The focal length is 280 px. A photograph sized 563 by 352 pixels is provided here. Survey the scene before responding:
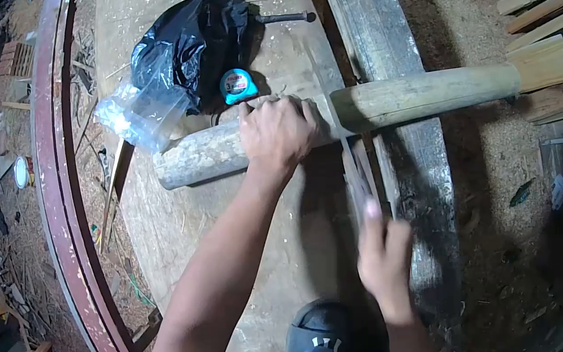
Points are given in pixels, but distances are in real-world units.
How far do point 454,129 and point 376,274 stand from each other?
3.029 ft

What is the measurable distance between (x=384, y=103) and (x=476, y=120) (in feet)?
2.824

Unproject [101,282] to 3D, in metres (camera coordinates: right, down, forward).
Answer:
(-0.461, 0.267, 0.549)

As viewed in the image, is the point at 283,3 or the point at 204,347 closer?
the point at 204,347

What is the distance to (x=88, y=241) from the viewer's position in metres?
0.550

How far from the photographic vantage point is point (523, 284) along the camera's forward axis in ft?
3.425

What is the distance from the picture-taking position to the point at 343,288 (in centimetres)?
48.1

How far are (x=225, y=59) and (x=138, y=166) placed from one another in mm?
260

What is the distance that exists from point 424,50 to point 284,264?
1.051 meters

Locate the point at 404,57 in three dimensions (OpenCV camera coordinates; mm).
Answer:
(238, -232, 462)

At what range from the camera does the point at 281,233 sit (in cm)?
48.3

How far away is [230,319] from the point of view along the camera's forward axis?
11.00 inches

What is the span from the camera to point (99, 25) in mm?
480

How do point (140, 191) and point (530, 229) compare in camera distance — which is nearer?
point (140, 191)

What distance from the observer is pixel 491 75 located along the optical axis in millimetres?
383

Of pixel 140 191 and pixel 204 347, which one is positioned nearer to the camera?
pixel 204 347

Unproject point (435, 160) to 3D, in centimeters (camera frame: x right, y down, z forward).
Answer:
(29.0, -3.1, 46.3)

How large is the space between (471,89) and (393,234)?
320mm

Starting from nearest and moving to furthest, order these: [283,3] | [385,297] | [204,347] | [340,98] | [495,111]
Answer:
[204,347] → [385,297] → [340,98] → [283,3] → [495,111]

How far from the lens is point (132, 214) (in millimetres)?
487

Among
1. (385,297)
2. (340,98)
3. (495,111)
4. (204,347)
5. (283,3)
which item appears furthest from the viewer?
(495,111)

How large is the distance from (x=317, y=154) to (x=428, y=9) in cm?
104.7

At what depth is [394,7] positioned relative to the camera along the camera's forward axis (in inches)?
18.02
